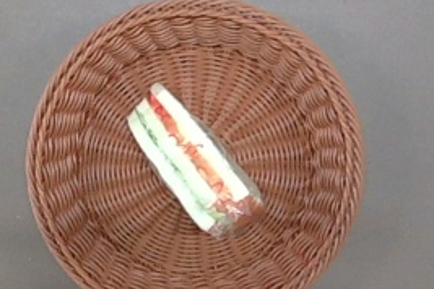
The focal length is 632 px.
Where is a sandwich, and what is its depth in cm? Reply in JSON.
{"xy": [191, 163], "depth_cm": 50.4}
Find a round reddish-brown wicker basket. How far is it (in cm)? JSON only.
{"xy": [90, 234], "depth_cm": 59.6}
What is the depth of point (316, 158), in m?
0.583
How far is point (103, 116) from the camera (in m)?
0.586
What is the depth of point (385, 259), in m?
0.619
